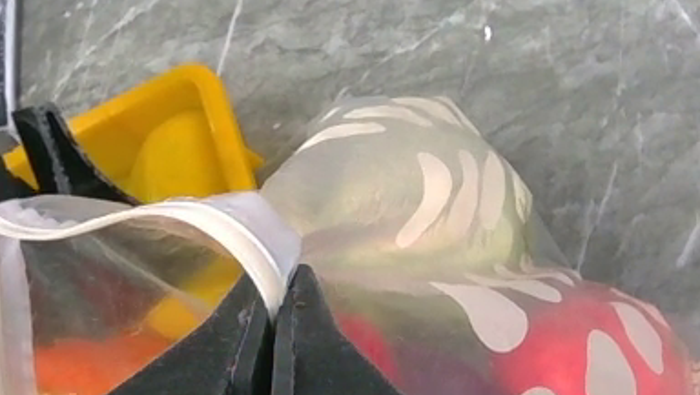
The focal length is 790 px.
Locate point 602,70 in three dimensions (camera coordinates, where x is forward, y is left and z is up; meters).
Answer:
(0.416, -0.130, 0.066)

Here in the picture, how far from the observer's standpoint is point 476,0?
44.3cm

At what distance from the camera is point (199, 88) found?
0.407 metres

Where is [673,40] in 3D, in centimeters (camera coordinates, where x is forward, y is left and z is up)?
(41.0, -16.4, 8.0)

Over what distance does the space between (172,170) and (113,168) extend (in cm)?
5.7

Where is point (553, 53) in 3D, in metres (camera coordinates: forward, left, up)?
(0.425, -0.107, 0.077)

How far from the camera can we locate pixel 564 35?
1.397 ft

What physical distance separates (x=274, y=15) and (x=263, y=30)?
1.1cm

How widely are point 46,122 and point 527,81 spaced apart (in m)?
0.247

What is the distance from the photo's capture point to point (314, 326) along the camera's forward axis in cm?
10.7

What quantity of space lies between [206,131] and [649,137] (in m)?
0.227

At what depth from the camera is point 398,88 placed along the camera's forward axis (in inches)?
17.46

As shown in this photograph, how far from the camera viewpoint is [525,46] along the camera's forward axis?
430 millimetres

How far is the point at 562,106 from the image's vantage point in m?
0.417

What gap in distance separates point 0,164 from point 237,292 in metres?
0.215

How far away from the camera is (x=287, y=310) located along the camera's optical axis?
11.6 centimetres

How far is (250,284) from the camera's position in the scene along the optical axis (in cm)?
12.7
